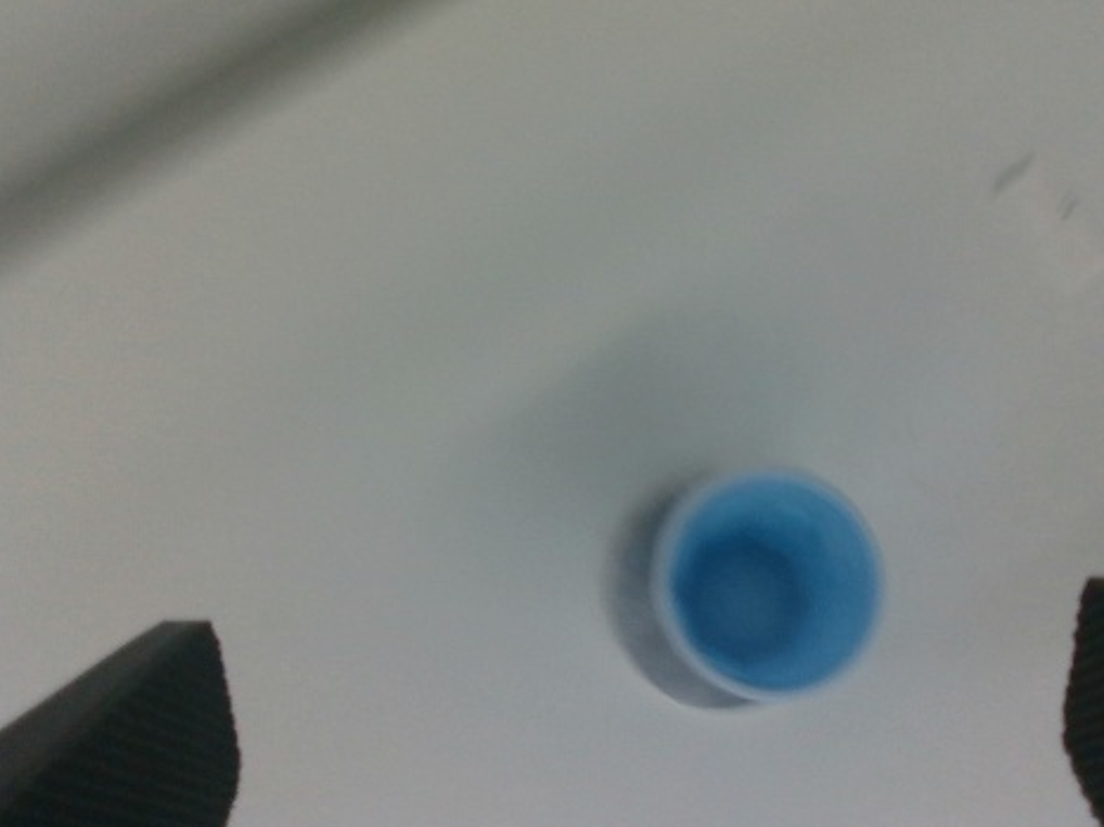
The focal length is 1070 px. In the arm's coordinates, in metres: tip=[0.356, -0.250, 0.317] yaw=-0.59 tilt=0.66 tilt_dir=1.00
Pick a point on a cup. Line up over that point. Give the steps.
Cup: at (764, 581)
Where the gripper would land: (646, 711)
Offset right in the image ≈ 0.046 m
Offset up in the image ≈ 0.044 m
Image right, in the arm's axes = (cos(yaw), sin(yaw)) = (cos(-0.59), sin(-0.59)) = (0.831, -0.556)
Image up, in the arm's axes = (-sin(yaw), cos(yaw)) = (0.556, 0.831)
Move = offset right × image right + offset up × image up = 0.046 × (0.831, -0.556) + 0.044 × (0.556, 0.831) = (0.063, 0.011) m
New position = tip + move = (0.356, -0.250) + (0.063, 0.011) = (0.419, -0.239) m
Distance to move = √(0.063² + 0.011²) = 0.064 m
Lined up to begin with (within 0.02 m)? 0.064 ≥ 0.02, so no
